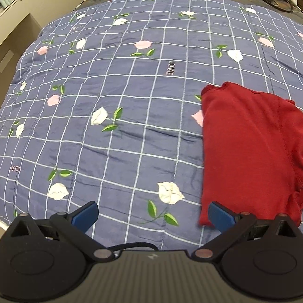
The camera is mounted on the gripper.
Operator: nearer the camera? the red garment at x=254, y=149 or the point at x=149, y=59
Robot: The red garment at x=254, y=149
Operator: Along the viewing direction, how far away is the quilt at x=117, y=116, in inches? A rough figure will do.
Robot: About 15in
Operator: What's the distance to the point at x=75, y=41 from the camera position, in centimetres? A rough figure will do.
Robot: About 52cm
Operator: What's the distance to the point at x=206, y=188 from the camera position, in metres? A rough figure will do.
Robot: About 0.28m
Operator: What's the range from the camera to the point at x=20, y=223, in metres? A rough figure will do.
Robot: About 0.07m
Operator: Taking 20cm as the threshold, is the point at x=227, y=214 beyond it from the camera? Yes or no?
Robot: No
